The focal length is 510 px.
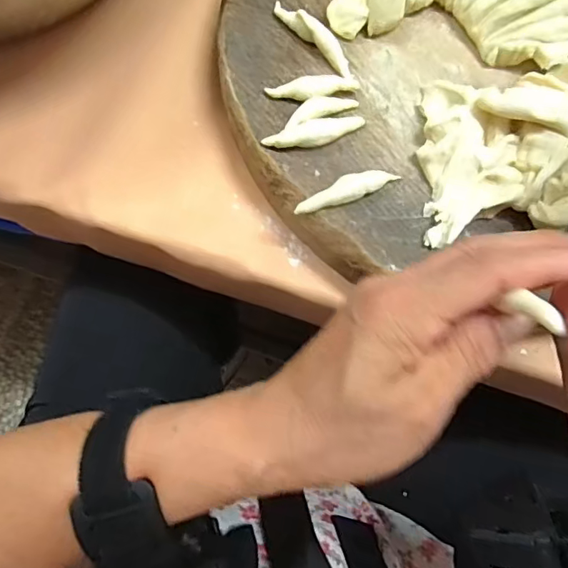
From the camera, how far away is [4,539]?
21.1 cm

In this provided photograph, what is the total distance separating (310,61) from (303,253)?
11.8 cm

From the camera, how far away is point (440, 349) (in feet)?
0.629

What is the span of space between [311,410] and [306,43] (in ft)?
0.735

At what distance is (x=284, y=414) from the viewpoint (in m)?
0.198

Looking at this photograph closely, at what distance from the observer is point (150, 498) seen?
211 mm

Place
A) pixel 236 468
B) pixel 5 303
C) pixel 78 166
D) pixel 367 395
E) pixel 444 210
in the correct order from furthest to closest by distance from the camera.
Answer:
1. pixel 5 303
2. pixel 78 166
3. pixel 444 210
4. pixel 236 468
5. pixel 367 395

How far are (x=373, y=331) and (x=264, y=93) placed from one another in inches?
6.95

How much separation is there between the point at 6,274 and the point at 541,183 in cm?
102.9

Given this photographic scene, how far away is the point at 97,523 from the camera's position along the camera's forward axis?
8.35 inches

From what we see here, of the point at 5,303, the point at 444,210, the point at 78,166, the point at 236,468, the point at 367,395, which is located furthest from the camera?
the point at 5,303

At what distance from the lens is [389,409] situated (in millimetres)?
181

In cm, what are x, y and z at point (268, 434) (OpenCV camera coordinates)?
(-0.6, 5.6, 20.0)

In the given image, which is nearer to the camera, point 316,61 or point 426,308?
point 426,308

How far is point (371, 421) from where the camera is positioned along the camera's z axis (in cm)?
18.4

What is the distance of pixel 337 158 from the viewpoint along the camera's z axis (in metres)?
0.290

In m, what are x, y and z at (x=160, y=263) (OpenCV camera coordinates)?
(-0.088, -0.016, 0.364)

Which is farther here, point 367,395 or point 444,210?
point 444,210

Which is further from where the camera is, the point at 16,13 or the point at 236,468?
the point at 16,13

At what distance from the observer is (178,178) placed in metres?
0.323

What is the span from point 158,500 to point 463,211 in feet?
0.663

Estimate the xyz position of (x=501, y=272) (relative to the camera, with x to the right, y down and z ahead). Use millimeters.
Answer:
(76, -5, 181)

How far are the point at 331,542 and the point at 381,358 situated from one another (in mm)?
195
